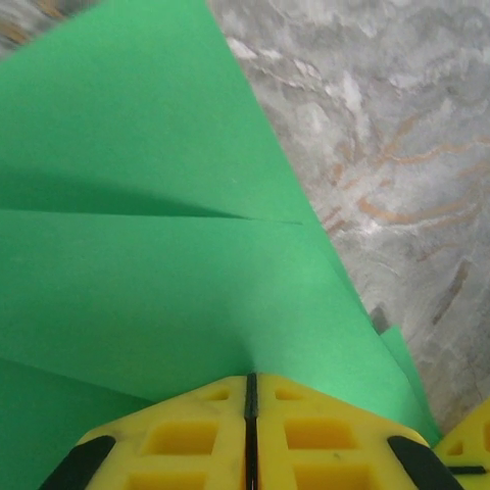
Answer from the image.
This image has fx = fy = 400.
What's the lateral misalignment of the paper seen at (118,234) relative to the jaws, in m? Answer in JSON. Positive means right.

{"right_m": -0.023}

